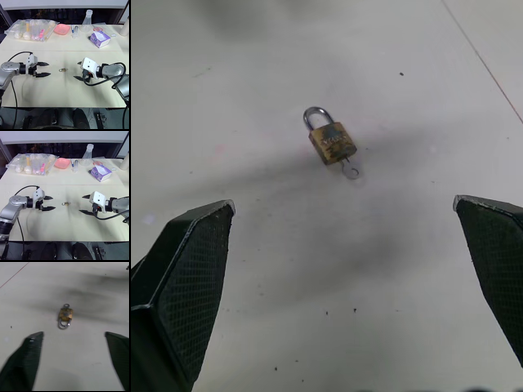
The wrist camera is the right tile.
**Let me know whether the key @ (x=350, y=170) is farther from the camera than 32 cm. True or false?**
false

**Let me know whether point (x=171, y=258) is farther from the camera than 3 cm. True or false?**
true

**Let me know whether point (x=209, y=292) is farther from the camera than 3.7 cm. True or false?**
true

